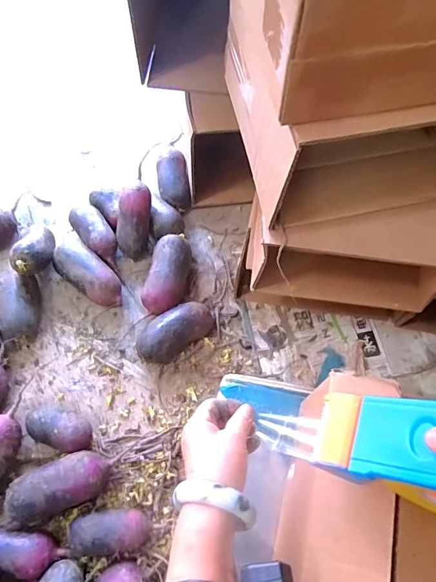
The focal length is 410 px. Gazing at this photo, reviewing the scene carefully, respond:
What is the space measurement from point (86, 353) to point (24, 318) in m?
0.110

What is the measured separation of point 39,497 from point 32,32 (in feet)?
4.109

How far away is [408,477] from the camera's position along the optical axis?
27.0 cm

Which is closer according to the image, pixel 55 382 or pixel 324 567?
pixel 324 567

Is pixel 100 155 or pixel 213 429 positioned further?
pixel 100 155

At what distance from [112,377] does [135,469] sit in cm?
14.4

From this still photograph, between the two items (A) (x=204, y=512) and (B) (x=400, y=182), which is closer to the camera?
(A) (x=204, y=512)

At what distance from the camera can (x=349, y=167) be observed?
0.513 meters

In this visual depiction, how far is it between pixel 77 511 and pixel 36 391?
7.32 inches

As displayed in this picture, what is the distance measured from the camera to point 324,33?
27.2 cm

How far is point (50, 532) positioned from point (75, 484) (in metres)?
0.083

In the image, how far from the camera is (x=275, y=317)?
27.53 inches

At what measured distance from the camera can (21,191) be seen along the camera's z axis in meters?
0.804

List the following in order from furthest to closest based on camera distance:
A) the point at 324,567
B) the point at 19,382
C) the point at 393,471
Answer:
1. the point at 19,382
2. the point at 324,567
3. the point at 393,471

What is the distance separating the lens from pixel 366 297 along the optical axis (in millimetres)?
591

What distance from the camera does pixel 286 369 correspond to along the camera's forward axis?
0.663 m

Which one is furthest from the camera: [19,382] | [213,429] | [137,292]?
[137,292]

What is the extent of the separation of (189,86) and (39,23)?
86.5 centimetres

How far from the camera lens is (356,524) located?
32.5 centimetres

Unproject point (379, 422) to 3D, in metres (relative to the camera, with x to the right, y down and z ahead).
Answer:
(0.119, 0.097, 0.299)

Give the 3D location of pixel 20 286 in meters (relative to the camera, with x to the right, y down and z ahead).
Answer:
(-0.320, -0.007, 0.662)

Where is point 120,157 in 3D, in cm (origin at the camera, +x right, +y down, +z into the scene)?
(-20.2, -27.9, 84.9)

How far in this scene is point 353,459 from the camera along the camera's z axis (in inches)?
11.74
